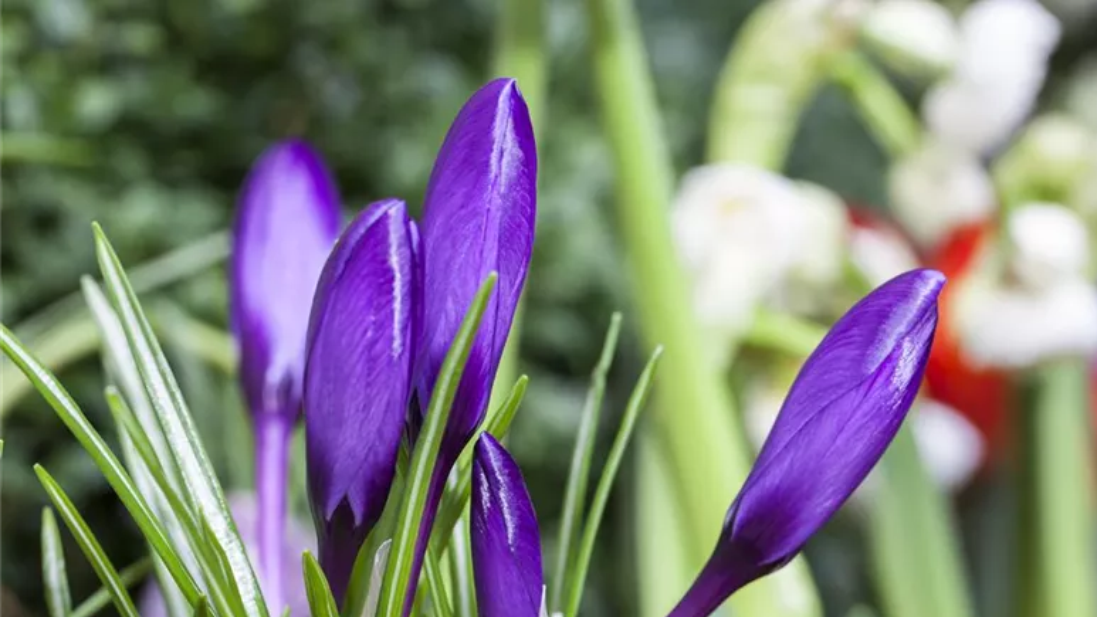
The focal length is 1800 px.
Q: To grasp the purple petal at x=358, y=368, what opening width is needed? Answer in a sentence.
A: Side to side, the width of the purple petal at x=358, y=368 is about 1.1 cm.
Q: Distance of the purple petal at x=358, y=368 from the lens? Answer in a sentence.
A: The purple petal at x=358, y=368 has a depth from the camera of 19.3 cm.
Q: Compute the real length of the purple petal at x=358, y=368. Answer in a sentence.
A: The length of the purple petal at x=358, y=368 is about 4.1 cm.
